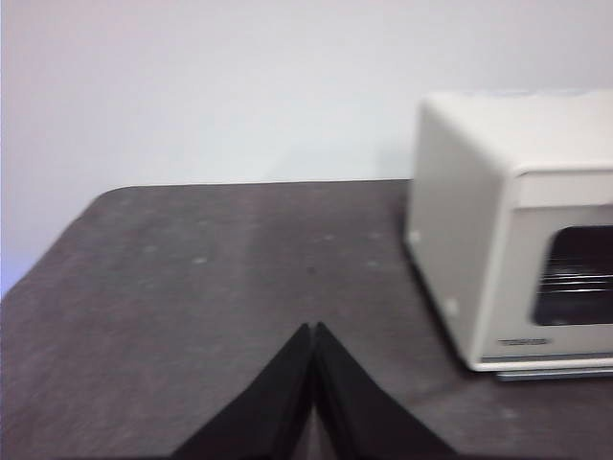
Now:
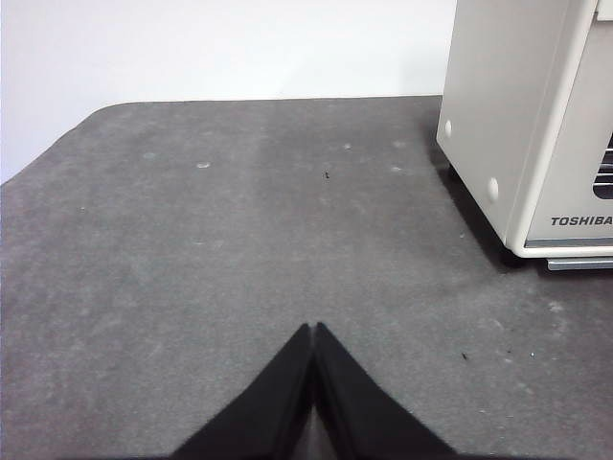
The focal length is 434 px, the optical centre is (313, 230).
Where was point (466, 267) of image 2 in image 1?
[433, 373]
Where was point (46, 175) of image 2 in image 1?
[56, 273]
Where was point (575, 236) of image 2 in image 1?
[519, 354]
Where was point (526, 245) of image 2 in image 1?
[480, 361]
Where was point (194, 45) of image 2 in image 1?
[191, 138]
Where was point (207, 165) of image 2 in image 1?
[203, 260]
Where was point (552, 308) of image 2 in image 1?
[505, 415]
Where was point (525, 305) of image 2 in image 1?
[483, 412]
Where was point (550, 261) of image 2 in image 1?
[500, 373]
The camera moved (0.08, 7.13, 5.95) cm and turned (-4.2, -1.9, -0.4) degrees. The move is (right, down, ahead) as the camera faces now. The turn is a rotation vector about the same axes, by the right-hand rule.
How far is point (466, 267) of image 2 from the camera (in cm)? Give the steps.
Same point in image 1: (433, 373)
Lens distortion: small
Corrected for the turn = (433, 373) rotated by (4.2, 1.9, 0.4) degrees = (445, 341)
Parallax in y = 341 - 267 = 74 px
Pixels from centre = 341 - 230 = 111 px
Depth = (focal length · move down - pixels from centre · move ahead) / parallax = (434 · 7.13 - 111 · 5.95) / 74 = (3094.42 - 660.45) / 74 = 2433.97 / 74 = 32.9 cm
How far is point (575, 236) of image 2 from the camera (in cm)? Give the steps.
Same point in image 1: (519, 354)
Lens distortion: small
Corrected for the turn = (519, 354) rotated by (4.2, 1.9, 0.4) degrees = (532, 323)
Parallax in y = 323 - 236 = 87 px
Pixels from centre = 323 - 230 = 93 px
Depth = (focal length · move down - pixels from centre · move ahead) / parallax = (434 · 7.13 - 93 · 5.95) / 87 = (3094.42 - 553.35) / 87 = 2541.07 / 87 = 29.2 cm
